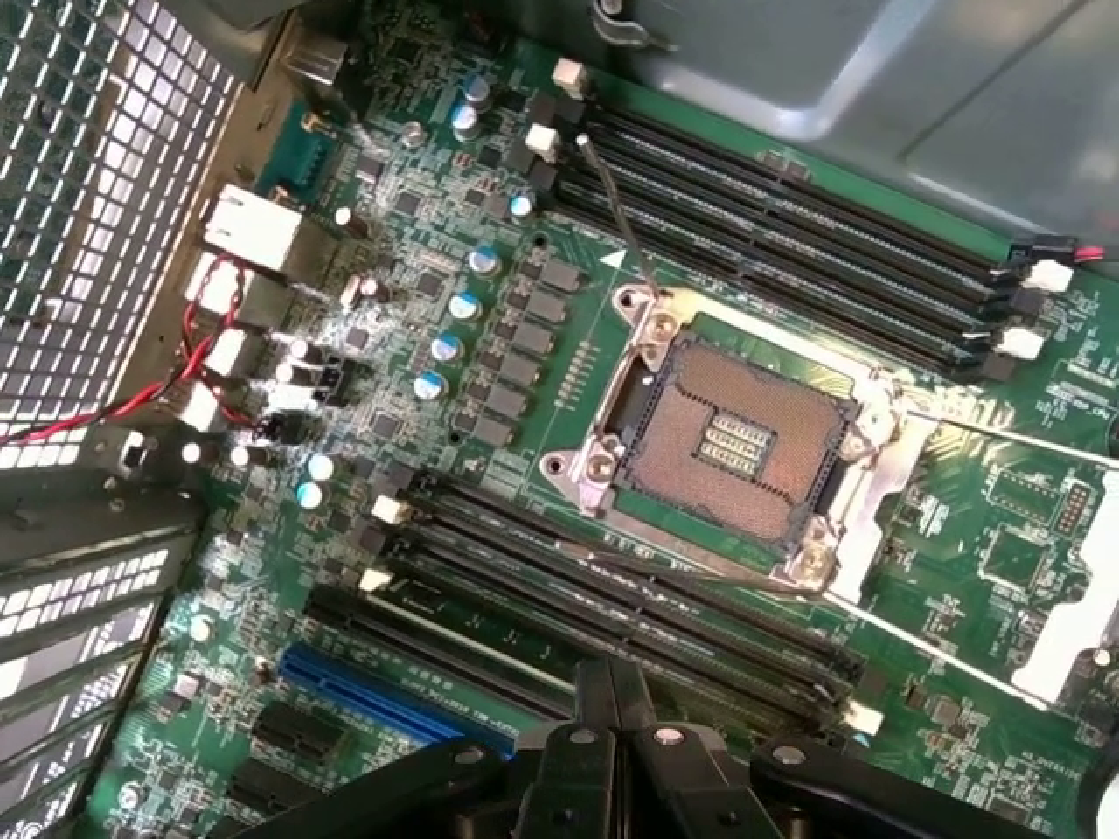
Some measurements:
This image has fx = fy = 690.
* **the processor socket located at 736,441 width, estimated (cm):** 5.8
